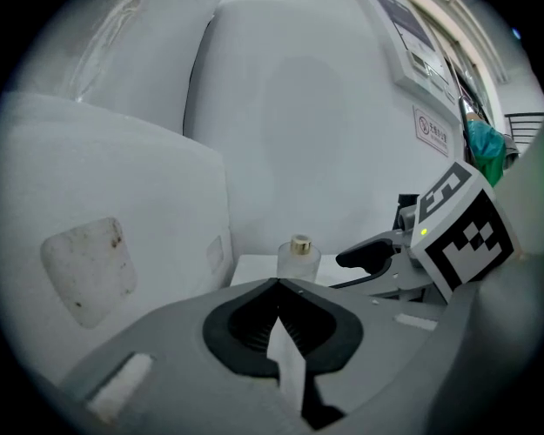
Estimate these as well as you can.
> What's the camera's distance to the bottle at (298, 259)? (Unit: cm) Roughly is fine. Format: JSON
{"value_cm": 18}
> What's the camera's distance to the point at (396, 245)? (Unit: cm) Roughly is fine. Format: JSON
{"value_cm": 11}
> What's the camera's distance to the point at (217, 302)? (Unit: cm) Roughly is fine. Format: JSON
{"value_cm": 7}
> What's the camera's distance to the point at (239, 147)? (Unit: cm) Roughly is fine. Format: JSON
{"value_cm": 25}
> What's the camera's distance to the point at (251, 211)? (Unit: cm) Roughly is fine. Format: JSON
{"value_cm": 28}
> What's the camera's distance to the point at (324, 228)? (Unit: cm) Roughly is fine. Format: JSON
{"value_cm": 30}
